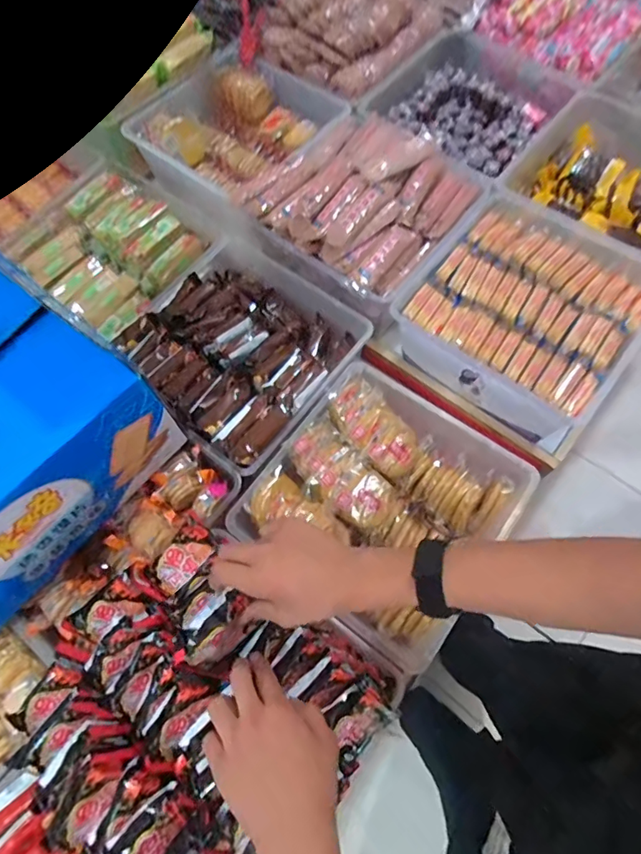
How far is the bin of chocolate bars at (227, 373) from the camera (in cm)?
70.9
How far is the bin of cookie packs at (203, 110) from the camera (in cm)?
80.5
